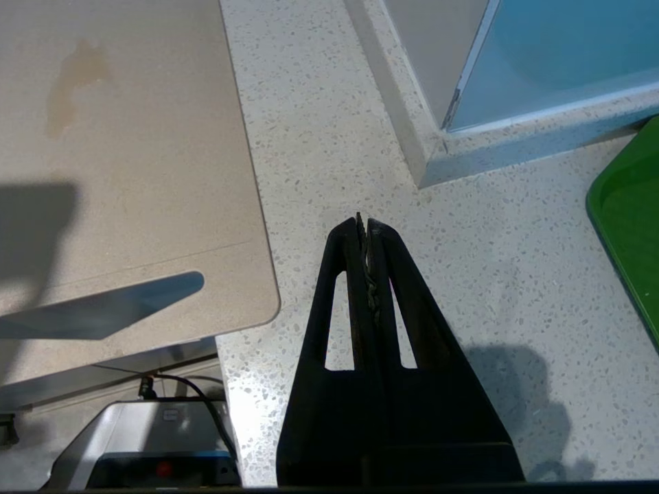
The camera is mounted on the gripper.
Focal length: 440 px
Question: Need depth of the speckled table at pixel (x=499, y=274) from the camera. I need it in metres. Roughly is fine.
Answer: Approx. 0.31 m.

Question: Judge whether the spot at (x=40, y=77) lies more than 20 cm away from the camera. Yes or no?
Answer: Yes.

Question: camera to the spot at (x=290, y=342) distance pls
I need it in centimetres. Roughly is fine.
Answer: Approx. 30 cm.

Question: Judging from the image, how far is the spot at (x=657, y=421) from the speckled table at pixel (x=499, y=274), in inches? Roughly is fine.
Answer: Approx. 5 in.

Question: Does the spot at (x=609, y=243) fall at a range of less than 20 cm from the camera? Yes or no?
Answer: No.

